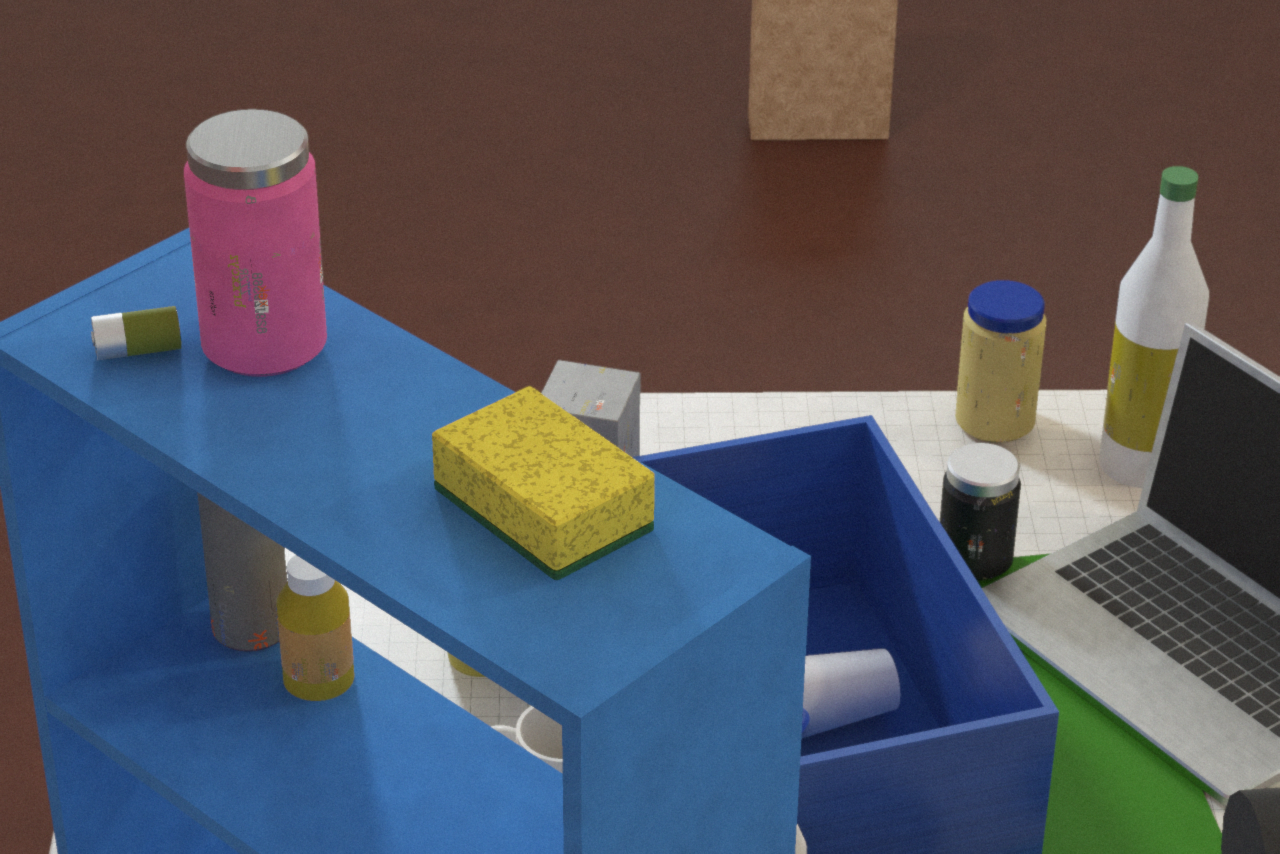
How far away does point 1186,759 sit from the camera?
88.85 inches

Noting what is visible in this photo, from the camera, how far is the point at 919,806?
6.816 ft

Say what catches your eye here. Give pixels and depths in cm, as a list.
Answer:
- sponge (543, 482): 154.9 cm
- battery (136, 333): 169.7 cm

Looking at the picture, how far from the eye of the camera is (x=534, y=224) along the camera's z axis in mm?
4331

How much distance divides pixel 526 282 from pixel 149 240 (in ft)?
1.886

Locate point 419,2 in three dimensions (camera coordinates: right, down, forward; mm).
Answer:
(-375, -723, 4904)

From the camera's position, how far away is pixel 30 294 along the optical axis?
4168 mm

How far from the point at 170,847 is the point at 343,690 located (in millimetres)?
249

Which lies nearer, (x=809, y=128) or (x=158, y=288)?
(x=158, y=288)

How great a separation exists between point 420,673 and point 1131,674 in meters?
0.579

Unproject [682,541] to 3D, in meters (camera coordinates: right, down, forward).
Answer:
(0.023, 0.063, 1.573)

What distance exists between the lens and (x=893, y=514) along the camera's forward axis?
91.40 inches

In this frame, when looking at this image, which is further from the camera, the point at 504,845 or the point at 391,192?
the point at 391,192

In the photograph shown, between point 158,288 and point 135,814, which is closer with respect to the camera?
point 158,288

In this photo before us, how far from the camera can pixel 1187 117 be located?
4.604 metres

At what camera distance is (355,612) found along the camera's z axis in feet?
7.934

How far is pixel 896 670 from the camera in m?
2.270

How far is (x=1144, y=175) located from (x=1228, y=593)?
2.123 m
